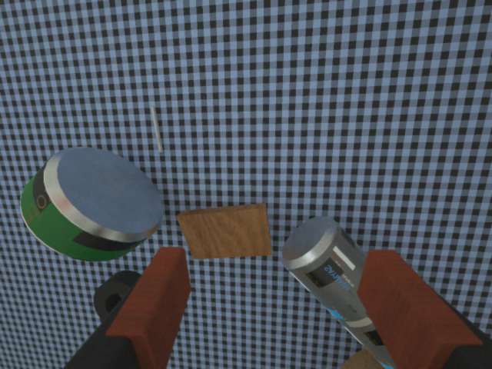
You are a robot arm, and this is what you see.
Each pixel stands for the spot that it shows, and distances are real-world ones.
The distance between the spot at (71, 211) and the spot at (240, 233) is 12.1 centimeters.
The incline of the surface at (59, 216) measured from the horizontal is 5°.
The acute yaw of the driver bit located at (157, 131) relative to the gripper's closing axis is 84°.
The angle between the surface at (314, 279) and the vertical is 68°.
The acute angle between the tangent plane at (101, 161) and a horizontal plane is 90°.
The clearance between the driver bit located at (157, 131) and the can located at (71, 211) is 2.4 centimeters.
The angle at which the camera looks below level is 76°.
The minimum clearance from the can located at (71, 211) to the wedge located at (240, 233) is 1.1 centimeters.
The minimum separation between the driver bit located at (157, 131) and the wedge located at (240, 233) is 5.8 centimeters.
